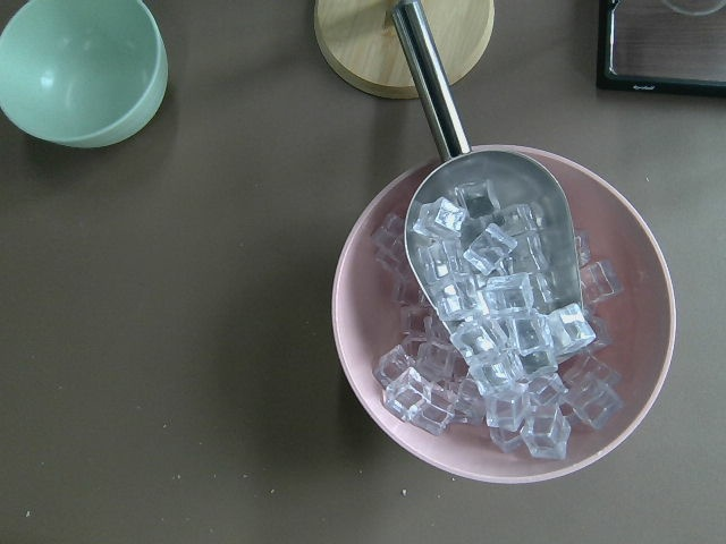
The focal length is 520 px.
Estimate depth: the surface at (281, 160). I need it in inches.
17.0
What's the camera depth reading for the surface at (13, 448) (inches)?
16.1
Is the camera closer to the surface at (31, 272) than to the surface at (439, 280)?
no
